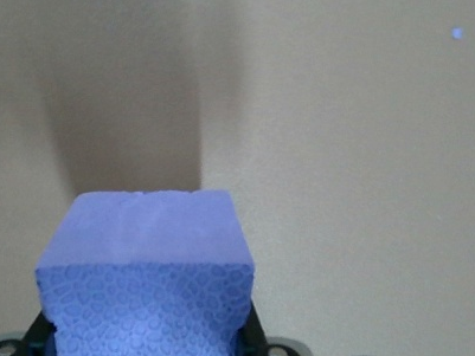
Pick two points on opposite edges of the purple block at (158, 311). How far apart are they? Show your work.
Actual size ≈ 5.5 cm
Endpoints: (44, 311), (248, 311)
Size in the image = 248 - 44 = 204 px
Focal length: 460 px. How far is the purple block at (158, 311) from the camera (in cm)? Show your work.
Distance = focal length * actual size / size in the image = 460 * 5.5 / 204 = 12.4 cm
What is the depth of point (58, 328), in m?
0.125
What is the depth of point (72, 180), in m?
0.223
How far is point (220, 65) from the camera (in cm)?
21.1
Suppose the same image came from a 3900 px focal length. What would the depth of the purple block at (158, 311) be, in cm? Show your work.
Distance = focal length * actual size / size in the image = 3900 * 5.5 / 204 = 105.1 cm
